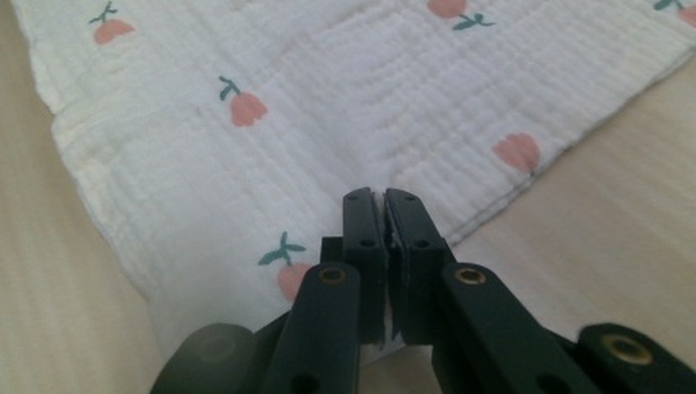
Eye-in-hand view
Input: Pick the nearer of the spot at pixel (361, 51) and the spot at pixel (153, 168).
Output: the spot at pixel (153, 168)
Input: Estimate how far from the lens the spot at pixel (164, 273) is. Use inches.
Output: around 3.9 in
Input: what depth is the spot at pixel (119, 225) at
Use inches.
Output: around 4.2 in
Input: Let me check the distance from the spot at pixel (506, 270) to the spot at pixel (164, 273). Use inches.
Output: around 3.9 in
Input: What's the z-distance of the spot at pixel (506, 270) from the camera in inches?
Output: around 4.2 in
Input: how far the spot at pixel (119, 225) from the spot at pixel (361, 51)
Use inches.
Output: around 4.1 in
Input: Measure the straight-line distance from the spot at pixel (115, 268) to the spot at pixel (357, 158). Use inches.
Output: around 3.2 in
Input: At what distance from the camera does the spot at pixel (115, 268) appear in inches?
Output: around 4.3 in
